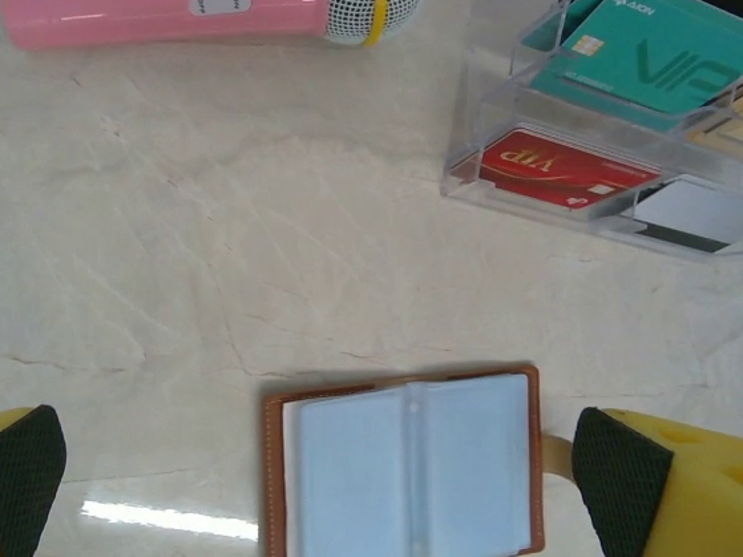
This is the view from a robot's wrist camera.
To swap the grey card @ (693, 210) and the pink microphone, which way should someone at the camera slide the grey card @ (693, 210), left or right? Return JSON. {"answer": "left"}
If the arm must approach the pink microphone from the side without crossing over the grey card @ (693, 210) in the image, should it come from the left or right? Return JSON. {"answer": "left"}
